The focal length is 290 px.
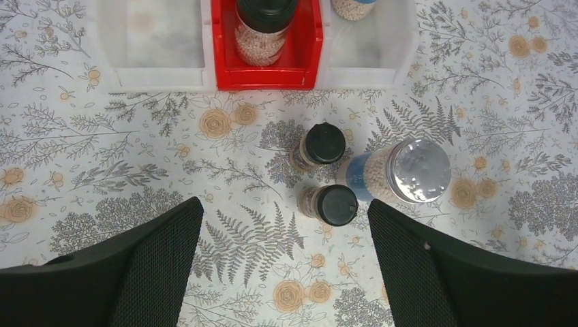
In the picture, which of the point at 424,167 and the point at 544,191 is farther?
the point at 544,191

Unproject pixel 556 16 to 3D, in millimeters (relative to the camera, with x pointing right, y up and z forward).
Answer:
(448, 254, 491)

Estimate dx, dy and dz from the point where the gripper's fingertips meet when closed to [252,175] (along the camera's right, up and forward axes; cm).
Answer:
(-4.7, 0.8, 22.9)

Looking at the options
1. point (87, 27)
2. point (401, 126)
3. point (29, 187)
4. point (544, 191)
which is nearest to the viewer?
point (87, 27)

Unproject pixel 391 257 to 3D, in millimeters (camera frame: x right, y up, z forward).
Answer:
(41, -36, 118)

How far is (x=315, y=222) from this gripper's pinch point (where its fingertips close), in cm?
24.6

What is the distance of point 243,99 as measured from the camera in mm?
386

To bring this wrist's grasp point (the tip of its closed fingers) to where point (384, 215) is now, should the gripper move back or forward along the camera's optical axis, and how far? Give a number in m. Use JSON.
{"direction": "back", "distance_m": 0.024}

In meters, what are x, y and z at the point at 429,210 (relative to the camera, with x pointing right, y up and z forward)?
(0.197, -0.062, 0.415)

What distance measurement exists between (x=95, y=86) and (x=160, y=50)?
0.295 ft

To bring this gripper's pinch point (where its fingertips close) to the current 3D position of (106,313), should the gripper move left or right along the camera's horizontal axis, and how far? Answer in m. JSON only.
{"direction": "left", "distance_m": 0.043}

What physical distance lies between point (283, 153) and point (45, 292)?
1.111 ft

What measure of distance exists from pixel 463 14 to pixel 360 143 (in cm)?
28.0

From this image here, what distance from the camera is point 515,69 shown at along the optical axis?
0.466m

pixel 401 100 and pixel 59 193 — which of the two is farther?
pixel 401 100

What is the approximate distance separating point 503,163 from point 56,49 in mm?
633

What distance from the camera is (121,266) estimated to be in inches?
3.03

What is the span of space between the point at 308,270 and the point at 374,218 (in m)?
0.263

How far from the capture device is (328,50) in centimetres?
33.8

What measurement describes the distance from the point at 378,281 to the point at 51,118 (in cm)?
45.7

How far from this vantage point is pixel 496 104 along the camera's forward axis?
17.83 inches

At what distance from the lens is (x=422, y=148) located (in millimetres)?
256

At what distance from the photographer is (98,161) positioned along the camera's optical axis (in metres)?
0.348

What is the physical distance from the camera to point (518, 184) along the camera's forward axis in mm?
445

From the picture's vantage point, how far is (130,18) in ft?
1.210

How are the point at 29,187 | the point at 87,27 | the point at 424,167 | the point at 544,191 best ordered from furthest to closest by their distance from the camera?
1. the point at 544,191
2. the point at 29,187
3. the point at 87,27
4. the point at 424,167

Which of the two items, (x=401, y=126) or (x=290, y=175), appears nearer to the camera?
(x=290, y=175)
